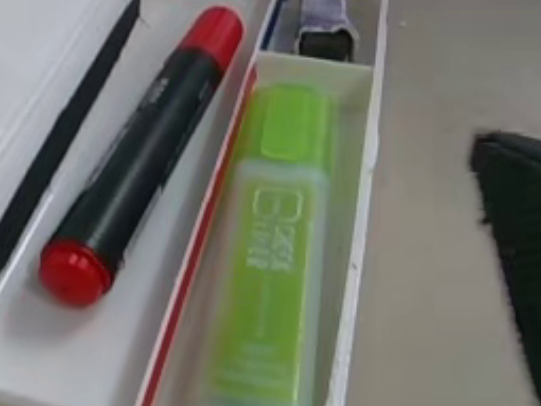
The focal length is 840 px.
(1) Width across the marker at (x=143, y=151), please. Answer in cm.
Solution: around 1.8cm
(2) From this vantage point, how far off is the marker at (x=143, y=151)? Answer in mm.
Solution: around 227mm
